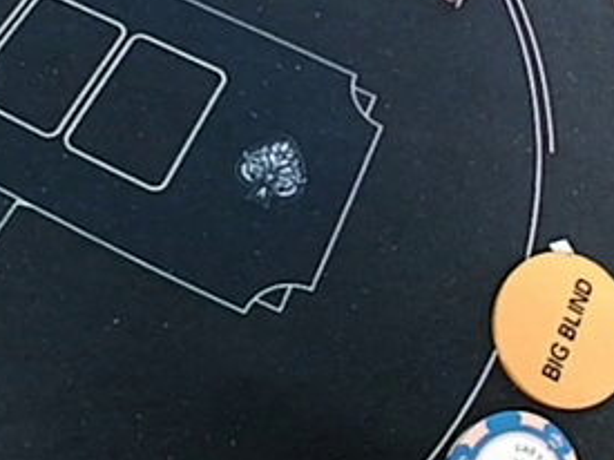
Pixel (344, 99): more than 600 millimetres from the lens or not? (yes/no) No.
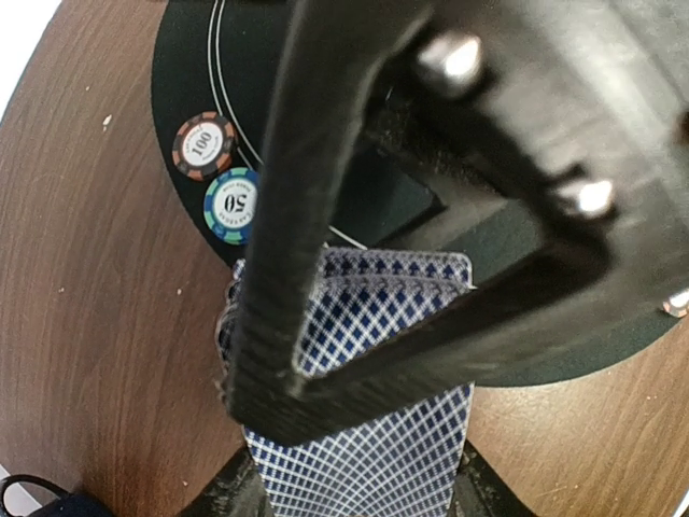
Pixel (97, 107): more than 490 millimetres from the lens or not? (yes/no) No.
